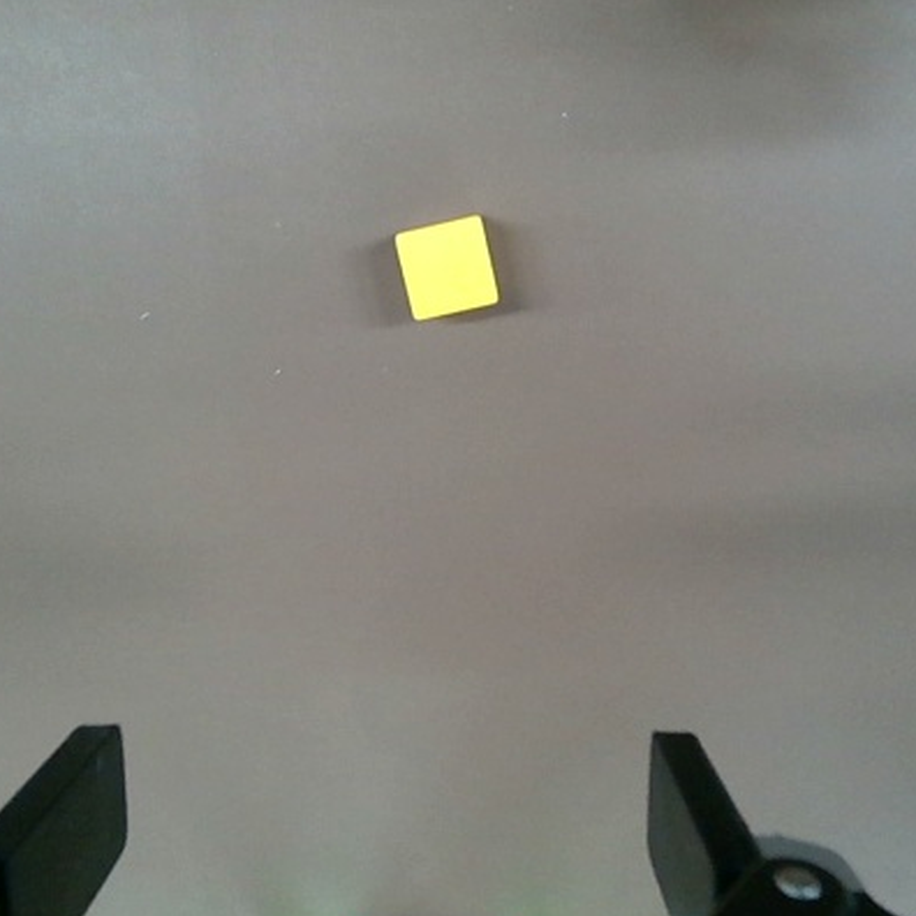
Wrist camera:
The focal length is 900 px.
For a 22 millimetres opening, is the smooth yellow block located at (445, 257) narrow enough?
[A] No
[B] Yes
A

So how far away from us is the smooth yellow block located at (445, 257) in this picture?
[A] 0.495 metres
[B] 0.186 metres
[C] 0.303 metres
A

